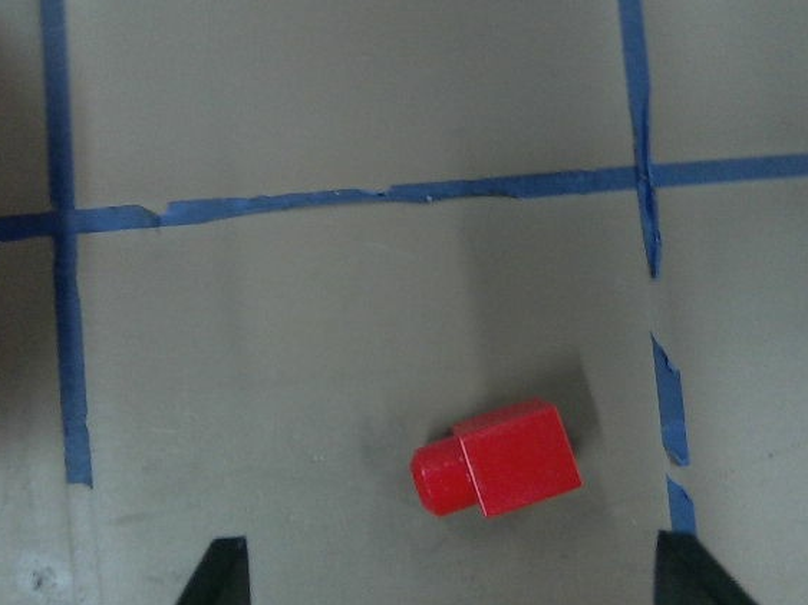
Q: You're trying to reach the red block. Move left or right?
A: right
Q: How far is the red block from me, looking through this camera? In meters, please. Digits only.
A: 0.238
